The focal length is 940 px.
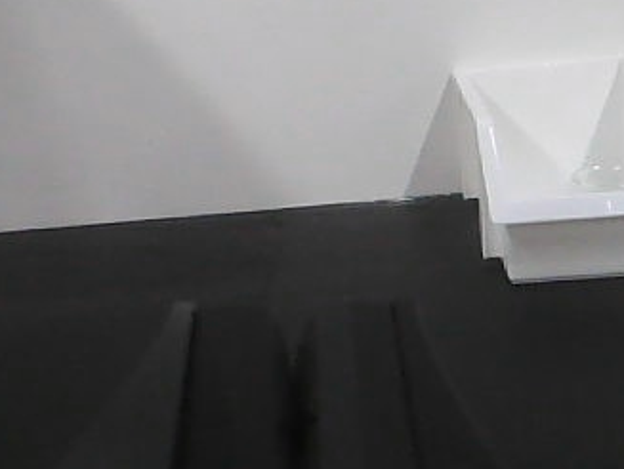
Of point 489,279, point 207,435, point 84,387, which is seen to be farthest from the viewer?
point 489,279

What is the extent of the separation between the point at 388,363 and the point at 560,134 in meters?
0.768

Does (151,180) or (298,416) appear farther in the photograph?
(151,180)

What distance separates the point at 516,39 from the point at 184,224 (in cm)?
34.0

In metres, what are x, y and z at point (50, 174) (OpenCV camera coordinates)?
(-0.245, -0.056, 0.879)

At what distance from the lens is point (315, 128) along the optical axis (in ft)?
2.799

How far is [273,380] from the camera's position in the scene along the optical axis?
98mm

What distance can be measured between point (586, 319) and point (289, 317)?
7.66 inches

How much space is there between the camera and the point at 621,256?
25.71 inches

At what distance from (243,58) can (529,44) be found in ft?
0.828

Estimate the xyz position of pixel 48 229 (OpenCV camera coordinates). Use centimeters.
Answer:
(-24.9, -0.5, 89.3)

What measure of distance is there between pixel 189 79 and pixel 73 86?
0.353 ft

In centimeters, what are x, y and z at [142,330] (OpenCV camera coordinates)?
(-11.8, 6.6, 66.3)

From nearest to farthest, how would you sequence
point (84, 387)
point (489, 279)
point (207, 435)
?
point (207, 435) < point (84, 387) < point (489, 279)

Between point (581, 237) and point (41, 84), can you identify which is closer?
point (581, 237)

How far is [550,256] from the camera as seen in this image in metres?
0.655

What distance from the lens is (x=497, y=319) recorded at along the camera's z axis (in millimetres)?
621

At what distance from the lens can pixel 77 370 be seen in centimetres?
62.0

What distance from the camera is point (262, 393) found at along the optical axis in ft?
0.316

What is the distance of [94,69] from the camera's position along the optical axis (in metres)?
0.842

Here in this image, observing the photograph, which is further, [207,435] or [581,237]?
[581,237]

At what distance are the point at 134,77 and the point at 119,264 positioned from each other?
0.579 ft

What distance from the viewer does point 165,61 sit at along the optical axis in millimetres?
837
